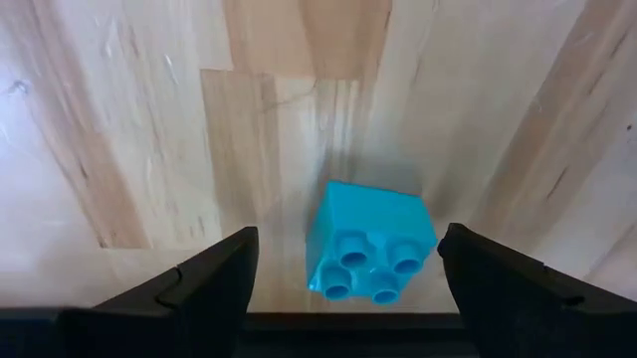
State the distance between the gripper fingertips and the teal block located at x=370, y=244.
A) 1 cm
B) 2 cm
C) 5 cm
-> B
